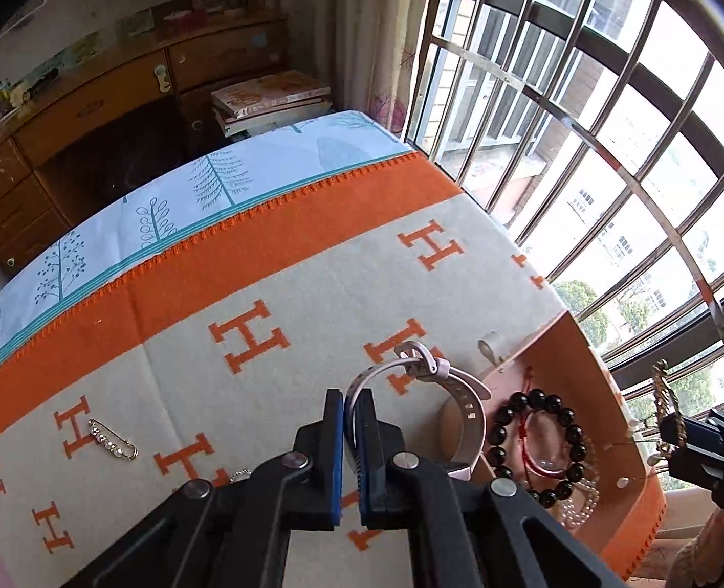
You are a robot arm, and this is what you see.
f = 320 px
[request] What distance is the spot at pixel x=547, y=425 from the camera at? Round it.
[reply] 0.21 meters
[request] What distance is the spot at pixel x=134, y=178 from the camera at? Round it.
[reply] 0.88 meters
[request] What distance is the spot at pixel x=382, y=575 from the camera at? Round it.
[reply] 0.14 meters
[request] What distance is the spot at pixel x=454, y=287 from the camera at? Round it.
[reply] 0.26 meters
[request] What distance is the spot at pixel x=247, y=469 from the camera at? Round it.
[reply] 0.17 meters
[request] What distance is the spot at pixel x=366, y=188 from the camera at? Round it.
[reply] 0.31 meters
